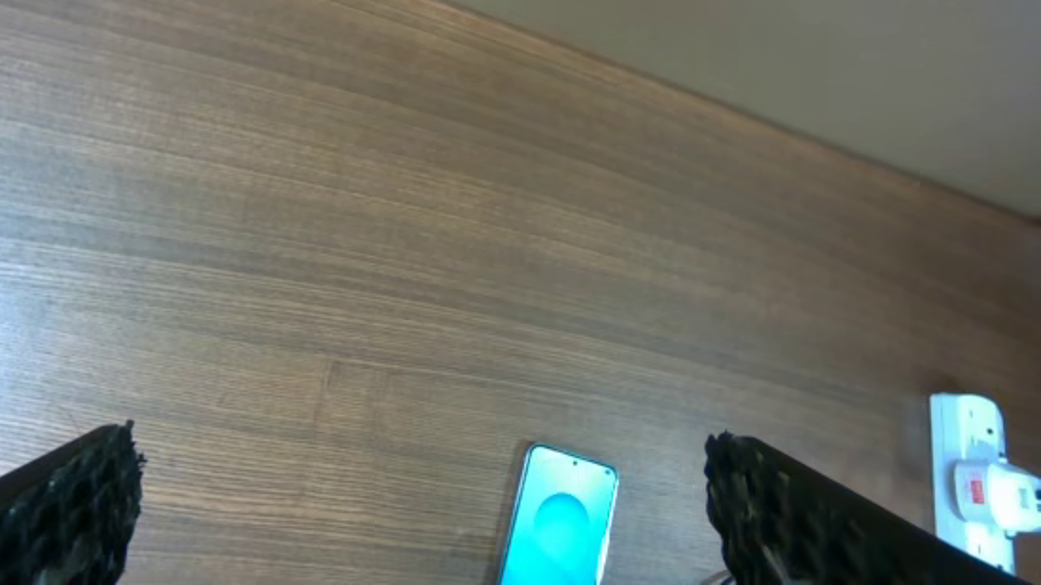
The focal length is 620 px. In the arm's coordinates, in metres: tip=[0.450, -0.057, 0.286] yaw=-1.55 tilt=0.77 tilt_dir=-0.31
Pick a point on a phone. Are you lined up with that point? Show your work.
Phone: at (568, 481)
Where the gripper would land, going straight down: (282, 423)
Gap right in the picture ≈ 0.190 m
Gap up in the picture ≈ -0.037 m
Picture right, in the arm's axes = (cos(yaw), sin(yaw)) = (cos(-1.55), sin(-1.55)) = (0.021, -1.000)
Picture up, in the arm's axes = (-sin(yaw), cos(yaw)) = (1.000, 0.021)
Move = gap right × picture right + gap up × picture up = 0.190 × (0.021, -1.000) + (-0.037) × (1.000, 0.021) = (-0.033, -0.191) m
Target = tip + move = (0.450, -0.057) + (-0.033, -0.191) = (0.417, -0.248) m
Length of the move = √((-0.033)² + (-0.191)²) = 0.194 m
Lined up (within 0.02 m)? 0.194 ≥ 0.02, so no
